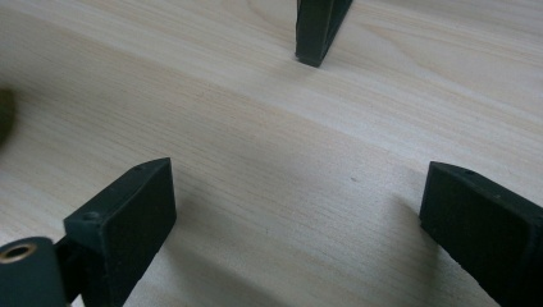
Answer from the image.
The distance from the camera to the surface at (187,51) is 5 inches.
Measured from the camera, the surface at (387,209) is 4 inches away.
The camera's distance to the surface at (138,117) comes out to 4 inches.
